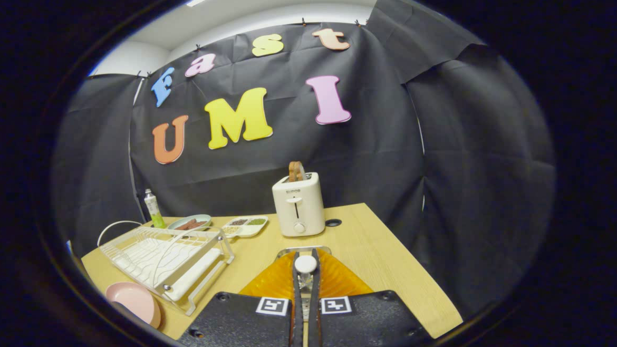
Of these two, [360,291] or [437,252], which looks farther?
[437,252]

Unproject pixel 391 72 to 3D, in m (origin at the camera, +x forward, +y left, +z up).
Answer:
(0.673, -0.447, 0.640)

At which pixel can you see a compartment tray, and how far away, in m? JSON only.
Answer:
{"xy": [247, 226], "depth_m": 0.531}

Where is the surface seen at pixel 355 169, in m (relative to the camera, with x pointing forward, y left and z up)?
(0.759, -0.213, 0.025)

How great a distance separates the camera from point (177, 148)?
74.3 centimetres

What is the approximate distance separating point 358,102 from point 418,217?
758mm

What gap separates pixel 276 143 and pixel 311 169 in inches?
8.28

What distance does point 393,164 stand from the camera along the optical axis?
73.5 centimetres

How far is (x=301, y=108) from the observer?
2.446 feet

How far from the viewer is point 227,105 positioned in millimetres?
740

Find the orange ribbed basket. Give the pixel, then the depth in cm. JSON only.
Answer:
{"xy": [272, 283], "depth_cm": 8.1}

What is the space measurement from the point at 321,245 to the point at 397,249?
18.2 centimetres

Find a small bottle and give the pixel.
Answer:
[153, 209]

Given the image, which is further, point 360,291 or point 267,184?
point 267,184

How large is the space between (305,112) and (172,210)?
39.15 inches

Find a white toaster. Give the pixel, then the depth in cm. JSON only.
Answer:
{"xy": [298, 205], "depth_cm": 42.0}

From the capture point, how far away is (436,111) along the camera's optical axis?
524 millimetres

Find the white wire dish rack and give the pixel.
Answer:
(164, 256)

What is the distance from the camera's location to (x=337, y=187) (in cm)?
77.1

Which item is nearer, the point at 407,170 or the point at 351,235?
the point at 351,235

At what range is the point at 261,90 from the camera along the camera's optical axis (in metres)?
0.741

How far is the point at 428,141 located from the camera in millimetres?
641

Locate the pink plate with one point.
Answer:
(132, 301)
